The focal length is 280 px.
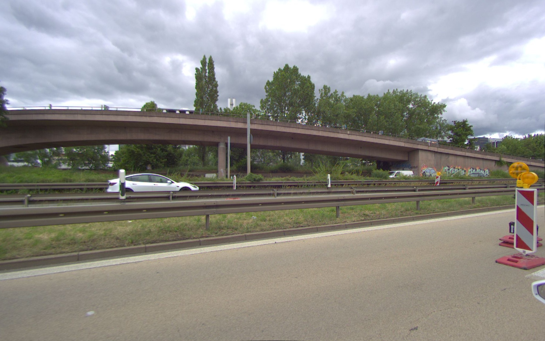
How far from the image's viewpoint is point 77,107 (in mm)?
33033

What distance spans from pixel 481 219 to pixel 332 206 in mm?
4729

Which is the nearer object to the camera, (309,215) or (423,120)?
(309,215)

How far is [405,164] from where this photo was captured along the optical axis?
154 ft

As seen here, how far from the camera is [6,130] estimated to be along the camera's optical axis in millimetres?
37569

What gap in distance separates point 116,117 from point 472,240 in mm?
36232

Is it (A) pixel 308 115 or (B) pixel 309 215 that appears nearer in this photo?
(B) pixel 309 215

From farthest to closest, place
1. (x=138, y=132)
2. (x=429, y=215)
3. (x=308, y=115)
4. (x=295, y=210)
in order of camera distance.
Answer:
(x=308, y=115) > (x=138, y=132) > (x=429, y=215) > (x=295, y=210)

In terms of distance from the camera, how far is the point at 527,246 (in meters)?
4.89

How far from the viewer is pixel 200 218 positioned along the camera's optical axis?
7.34m

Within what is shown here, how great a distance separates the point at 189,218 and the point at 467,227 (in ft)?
24.8

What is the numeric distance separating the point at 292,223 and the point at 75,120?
38.0 m

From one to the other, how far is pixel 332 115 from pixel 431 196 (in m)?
44.3

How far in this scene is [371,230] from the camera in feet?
23.4

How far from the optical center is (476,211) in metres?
10.7

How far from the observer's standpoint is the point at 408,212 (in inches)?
372

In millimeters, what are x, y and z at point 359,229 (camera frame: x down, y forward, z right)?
(1419, 7273, 2211)

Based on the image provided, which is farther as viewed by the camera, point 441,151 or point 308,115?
point 308,115

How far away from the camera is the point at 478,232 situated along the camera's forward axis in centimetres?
705

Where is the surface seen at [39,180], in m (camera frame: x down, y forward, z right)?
(0.44, 15.81, -13.29)

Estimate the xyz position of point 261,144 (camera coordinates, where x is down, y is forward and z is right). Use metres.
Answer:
(-3.76, 39.34, -1.88)

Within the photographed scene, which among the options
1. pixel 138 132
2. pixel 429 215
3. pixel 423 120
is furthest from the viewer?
pixel 423 120

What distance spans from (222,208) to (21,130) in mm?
44744
